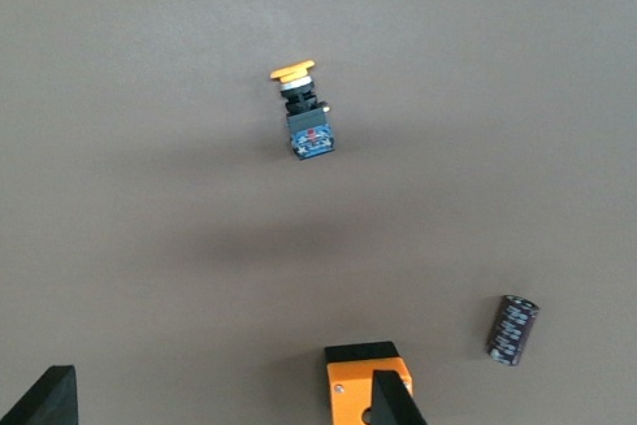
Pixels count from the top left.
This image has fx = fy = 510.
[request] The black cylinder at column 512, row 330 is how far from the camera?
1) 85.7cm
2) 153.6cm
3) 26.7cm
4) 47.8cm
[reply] 4
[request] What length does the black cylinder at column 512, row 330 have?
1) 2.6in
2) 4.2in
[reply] 1
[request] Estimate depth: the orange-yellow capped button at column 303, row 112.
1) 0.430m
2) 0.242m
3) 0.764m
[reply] 1
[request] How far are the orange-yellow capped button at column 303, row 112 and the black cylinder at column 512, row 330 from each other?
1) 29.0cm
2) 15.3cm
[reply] 1
